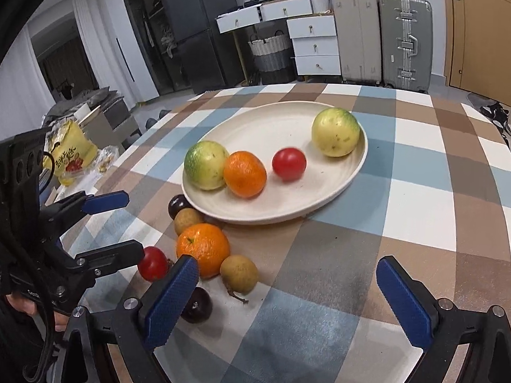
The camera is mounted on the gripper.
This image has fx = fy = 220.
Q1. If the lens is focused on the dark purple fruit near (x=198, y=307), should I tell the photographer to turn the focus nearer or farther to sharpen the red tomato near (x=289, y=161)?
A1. farther

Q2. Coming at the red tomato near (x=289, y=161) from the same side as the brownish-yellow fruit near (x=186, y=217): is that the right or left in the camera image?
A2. left

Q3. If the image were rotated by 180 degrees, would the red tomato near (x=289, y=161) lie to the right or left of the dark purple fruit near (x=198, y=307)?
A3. left

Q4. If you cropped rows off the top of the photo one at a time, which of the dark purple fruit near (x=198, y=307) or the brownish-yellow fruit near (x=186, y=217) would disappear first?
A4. the brownish-yellow fruit

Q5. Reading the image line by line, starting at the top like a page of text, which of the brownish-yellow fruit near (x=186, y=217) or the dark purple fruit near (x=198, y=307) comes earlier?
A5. the brownish-yellow fruit

